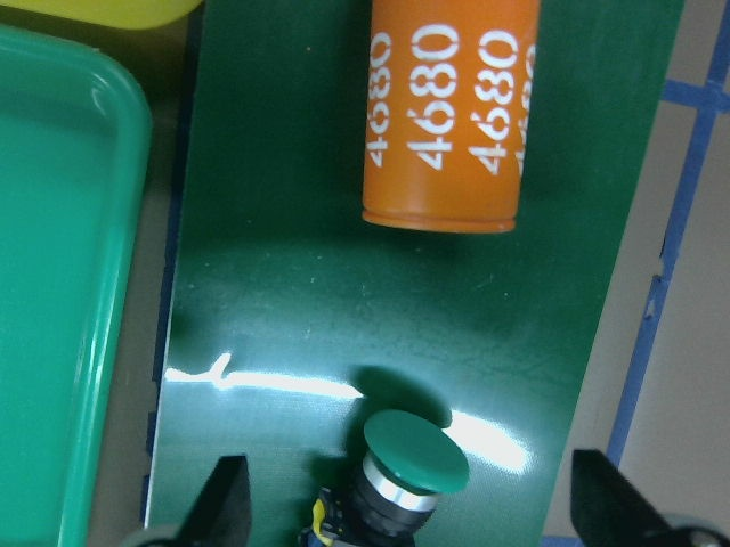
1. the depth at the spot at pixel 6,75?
0.206 metres.
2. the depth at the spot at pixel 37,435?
0.245 metres.
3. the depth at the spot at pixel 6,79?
0.208 metres.
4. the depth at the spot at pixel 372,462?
0.180 metres.
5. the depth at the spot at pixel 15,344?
0.236 metres.
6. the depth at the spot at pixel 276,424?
0.186 metres.
